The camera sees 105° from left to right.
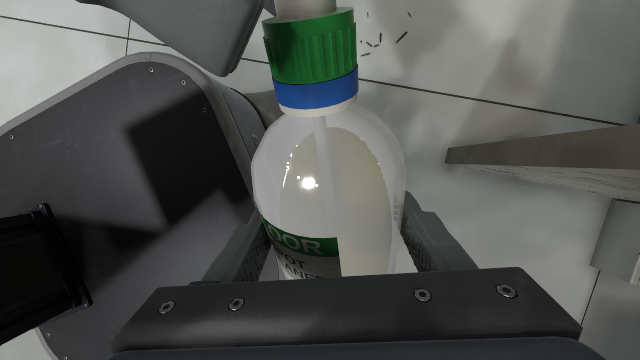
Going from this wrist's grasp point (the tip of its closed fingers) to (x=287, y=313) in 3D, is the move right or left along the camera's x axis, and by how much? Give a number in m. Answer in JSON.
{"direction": "left", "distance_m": 0.017}

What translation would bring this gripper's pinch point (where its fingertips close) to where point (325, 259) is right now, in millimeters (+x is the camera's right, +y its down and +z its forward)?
(-6, 17, -51)

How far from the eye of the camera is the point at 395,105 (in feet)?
1.839

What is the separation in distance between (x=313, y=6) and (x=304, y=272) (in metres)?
0.112

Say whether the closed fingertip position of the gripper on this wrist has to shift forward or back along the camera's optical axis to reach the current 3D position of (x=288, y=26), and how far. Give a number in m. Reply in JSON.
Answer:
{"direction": "back", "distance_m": 0.087}

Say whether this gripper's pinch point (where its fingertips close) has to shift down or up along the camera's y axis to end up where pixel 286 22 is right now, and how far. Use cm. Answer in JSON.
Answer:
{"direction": "up", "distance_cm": 6.8}

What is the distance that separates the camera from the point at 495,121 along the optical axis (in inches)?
21.18

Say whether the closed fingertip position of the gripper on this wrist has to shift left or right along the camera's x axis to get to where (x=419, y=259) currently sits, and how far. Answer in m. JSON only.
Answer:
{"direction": "right", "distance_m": 0.036}

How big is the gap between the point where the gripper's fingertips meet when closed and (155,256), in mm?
358

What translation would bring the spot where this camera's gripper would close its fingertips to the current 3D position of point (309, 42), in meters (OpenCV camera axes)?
(-0.012, -0.063, -0.085)

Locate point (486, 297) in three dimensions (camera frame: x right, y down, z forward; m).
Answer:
(0.042, 0.029, 0.061)

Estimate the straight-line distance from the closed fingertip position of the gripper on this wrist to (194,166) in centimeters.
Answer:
28.1

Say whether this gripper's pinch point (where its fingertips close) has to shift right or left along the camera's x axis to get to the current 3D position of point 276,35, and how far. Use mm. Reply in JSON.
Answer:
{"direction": "left", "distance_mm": 23}

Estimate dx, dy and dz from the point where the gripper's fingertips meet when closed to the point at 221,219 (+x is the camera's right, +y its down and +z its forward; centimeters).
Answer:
(-15.5, 3.9, 20.1)

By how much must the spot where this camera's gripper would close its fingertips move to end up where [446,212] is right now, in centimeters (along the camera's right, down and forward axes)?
(28.3, 5.5, 40.3)

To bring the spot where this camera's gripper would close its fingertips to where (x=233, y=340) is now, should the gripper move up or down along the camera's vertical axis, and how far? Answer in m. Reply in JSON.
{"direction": "down", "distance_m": 0.018}

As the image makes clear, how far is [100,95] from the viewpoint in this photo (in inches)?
14.63

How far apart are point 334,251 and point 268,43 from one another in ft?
0.280

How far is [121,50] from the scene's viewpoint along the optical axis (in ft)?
2.070

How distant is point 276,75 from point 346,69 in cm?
2.6
